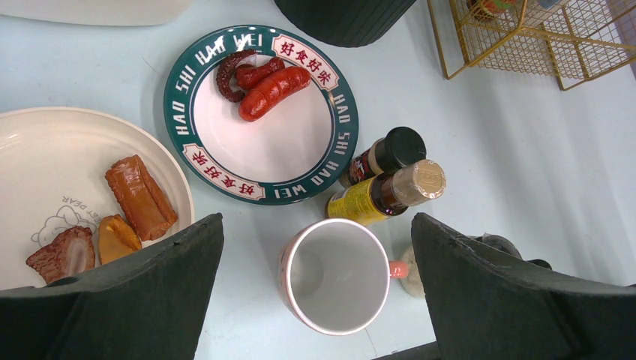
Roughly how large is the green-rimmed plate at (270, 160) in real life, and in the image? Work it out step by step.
Real size ≈ 19.9 cm
Opposite edges: (164, 115), (357, 115)
Size in the image = 357 - 164 = 193 px
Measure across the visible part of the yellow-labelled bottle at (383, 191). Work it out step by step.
Real size ≈ 3.4 cm
Opposite edges: (378, 174), (392, 216)
Size in the image = √((392 - 378)² + (216 - 174)²) = 44 px
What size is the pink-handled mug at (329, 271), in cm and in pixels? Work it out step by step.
Real size ≈ 8.3 cm
Opposite edges: (293, 239), (378, 314)
Size in the image = √((378 - 293)² + (314 - 239)²) = 113 px
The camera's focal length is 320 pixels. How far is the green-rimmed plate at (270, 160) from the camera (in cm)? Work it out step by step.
Distance from the camera = focal length × real size / size in the image = 320 × 19.9 / 193 = 33.0 cm
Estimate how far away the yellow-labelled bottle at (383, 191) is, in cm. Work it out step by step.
Distance from the camera = focal length × real size / size in the image = 320 × 3.4 / 44 = 24.7 cm
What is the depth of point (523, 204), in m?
0.45
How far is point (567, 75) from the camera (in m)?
0.55
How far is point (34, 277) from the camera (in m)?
0.25
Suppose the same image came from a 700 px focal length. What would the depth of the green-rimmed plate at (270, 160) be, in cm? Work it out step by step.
Distance from the camera = focal length × real size / size in the image = 700 × 19.9 / 193 = 72.2 cm
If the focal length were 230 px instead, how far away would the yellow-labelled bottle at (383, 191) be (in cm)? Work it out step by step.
Distance from the camera = focal length × real size / size in the image = 230 × 3.4 / 44 = 17.8 cm
